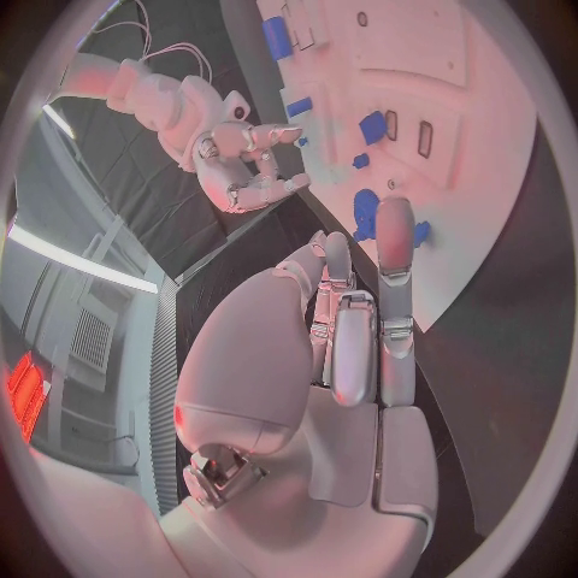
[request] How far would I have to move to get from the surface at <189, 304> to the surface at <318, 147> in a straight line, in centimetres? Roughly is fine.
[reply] 133 centimeters
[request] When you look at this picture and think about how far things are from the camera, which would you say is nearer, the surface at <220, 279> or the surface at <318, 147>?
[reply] the surface at <318, 147>
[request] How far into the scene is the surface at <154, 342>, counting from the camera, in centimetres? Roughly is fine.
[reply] 133 centimeters
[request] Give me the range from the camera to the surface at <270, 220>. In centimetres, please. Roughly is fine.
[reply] 116 centimeters
